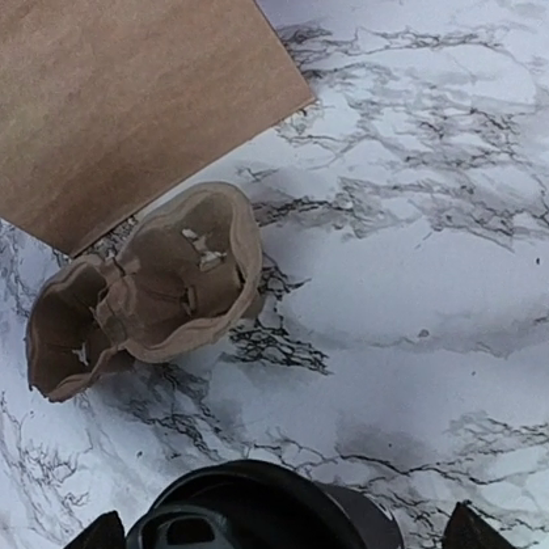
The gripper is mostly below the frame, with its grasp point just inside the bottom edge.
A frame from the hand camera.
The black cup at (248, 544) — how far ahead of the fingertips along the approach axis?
About 0.7 cm.
